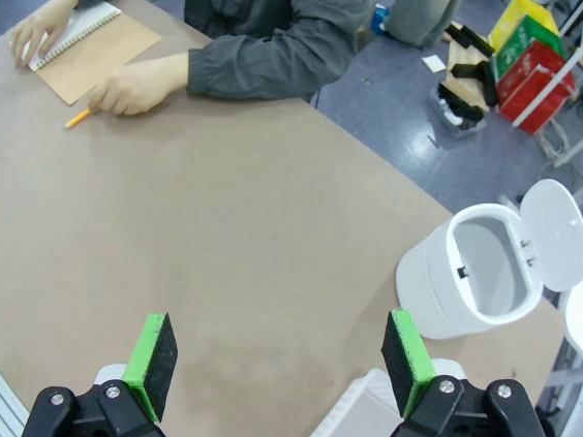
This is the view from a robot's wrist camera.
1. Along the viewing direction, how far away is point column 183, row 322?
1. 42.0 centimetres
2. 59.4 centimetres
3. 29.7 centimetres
1.
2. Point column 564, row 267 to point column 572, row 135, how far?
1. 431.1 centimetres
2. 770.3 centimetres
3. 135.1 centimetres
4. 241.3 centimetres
4.
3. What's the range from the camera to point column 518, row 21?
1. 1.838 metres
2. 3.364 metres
1.
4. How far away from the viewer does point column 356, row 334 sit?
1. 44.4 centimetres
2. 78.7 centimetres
1.
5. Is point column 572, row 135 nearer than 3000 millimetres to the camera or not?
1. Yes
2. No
1.
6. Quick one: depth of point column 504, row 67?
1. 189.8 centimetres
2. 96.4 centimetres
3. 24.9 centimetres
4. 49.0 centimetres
1.
